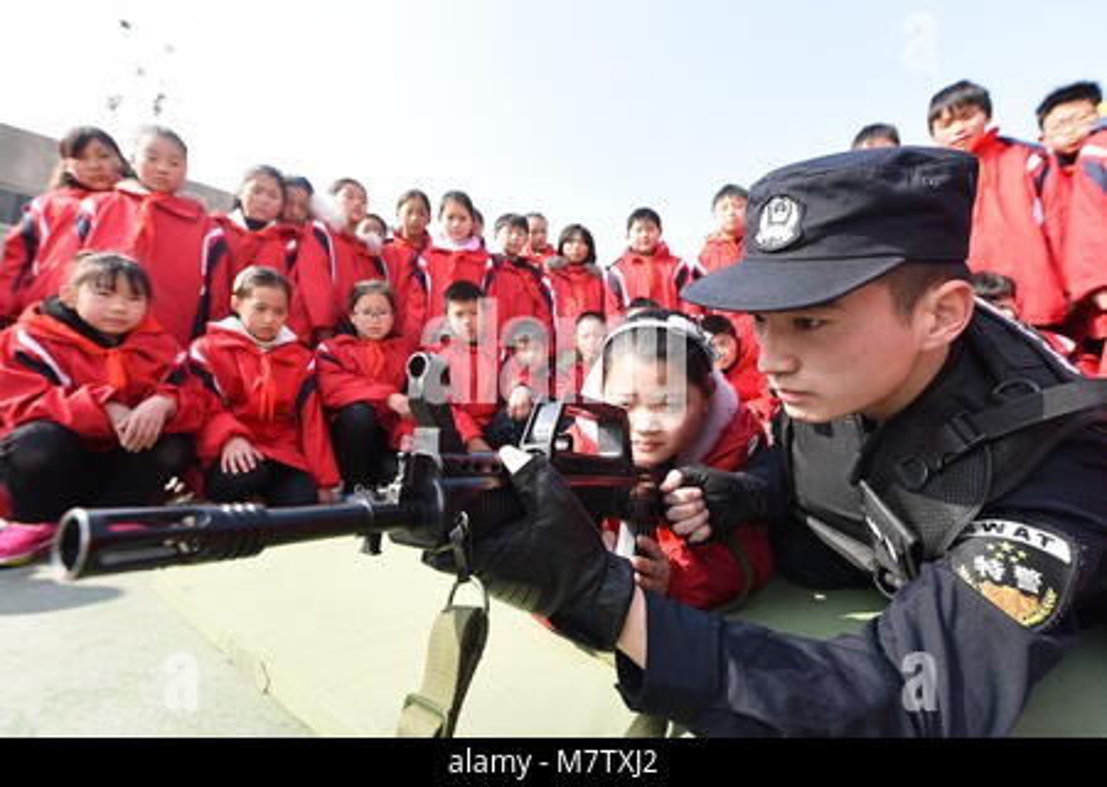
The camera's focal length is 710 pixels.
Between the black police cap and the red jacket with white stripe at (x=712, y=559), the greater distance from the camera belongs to the red jacket with white stripe.
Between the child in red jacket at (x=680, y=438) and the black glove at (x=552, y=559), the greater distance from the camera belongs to the child in red jacket.
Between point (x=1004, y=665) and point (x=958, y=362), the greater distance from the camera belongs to point (x=958, y=362).
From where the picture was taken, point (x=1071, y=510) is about 23 inches away.
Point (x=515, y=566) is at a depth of 24 inches.
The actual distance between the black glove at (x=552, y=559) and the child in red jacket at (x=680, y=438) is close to 17 inches.
